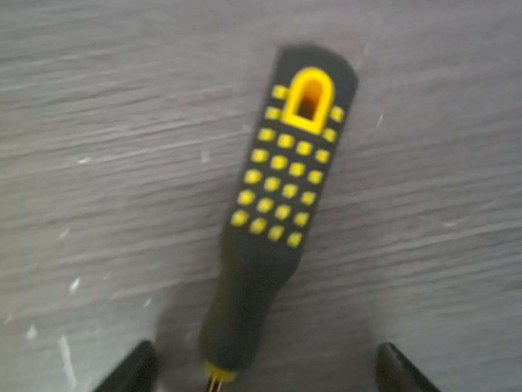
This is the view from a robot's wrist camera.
Using the gripper's own axes, the move from the fingertips to the screwdriver located at column 285, row 185 is 0.4 cm right, 4.9 cm up and 1.9 cm forward.
